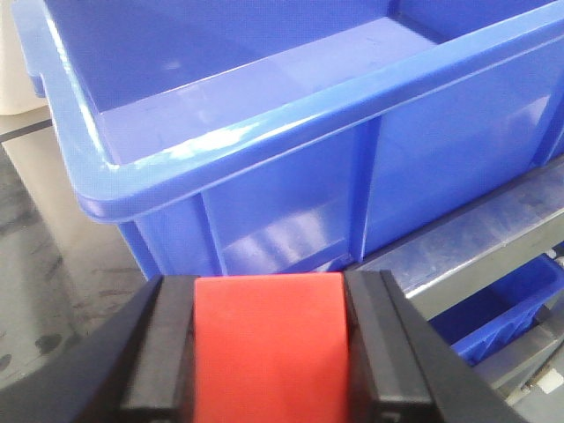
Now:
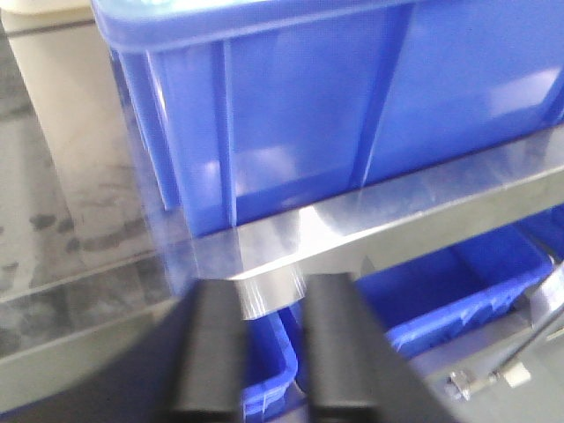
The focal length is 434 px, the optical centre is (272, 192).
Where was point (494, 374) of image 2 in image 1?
[527, 385]
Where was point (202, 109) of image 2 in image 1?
[189, 240]
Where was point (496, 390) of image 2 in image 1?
[531, 400]
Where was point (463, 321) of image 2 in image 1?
[487, 343]
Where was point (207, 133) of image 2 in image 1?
[197, 258]
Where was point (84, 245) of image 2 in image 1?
hidden
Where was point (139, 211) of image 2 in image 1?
hidden
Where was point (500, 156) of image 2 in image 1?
[495, 210]
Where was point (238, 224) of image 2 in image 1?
hidden
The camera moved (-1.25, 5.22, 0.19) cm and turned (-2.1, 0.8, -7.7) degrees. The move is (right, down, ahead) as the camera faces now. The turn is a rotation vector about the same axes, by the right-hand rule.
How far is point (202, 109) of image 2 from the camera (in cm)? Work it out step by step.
Match in image 1: (189, 240)
Lens distortion: small
Corrected for the turn = (189, 240) rotated by (2.1, -0.8, 7.7) degrees = (178, 212)
Shift in y = 212 − 109 = 103 px
Pixels from centre = 212 − 192 = 20 px
Depth = (focal length × move down − pixels from centre × move ahead) ÷ shift = (434 × 5.22 − 20 × 0.19) ÷ 103 = (2265.48 − 3.8) ÷ 103 = 2261.68 ÷ 103 = 22.0 cm
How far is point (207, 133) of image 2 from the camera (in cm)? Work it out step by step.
Match in image 1: (197, 258)
Lens distortion: small
Corrected for the turn = (197, 258) rotated by (2.1, -0.8, 7.7) degrees = (184, 231)
Shift in y = 231 − 133 = 98 px
Pixels from centre = 231 − 192 = 39 px
Depth = (focal length × move down − pixels from centre × move ahead) ÷ shift = (434 × 5.22 − 39 × 0.19) ÷ 98 = (2265.48 − 7.41) ÷ 98 = 2258.07 ÷ 98 = 23.0 cm
